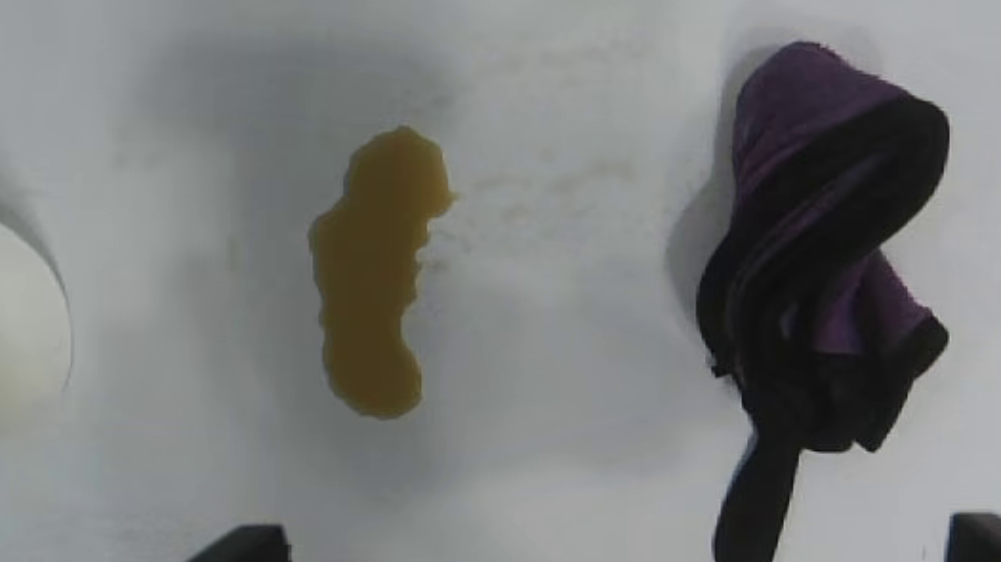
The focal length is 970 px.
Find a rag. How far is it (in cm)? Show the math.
Position in the image: (813, 313)
Edge pixels: (696, 315), (933, 315)
Size in pixels = 933 - 696 = 237 px
Real size ≈ 5.7 cm
Depth = focal length * real size / size in pixels = 970 * 5.7 / 237 = 23.3 cm
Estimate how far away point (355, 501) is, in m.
0.303
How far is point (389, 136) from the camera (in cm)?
29.8
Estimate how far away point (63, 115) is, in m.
0.325
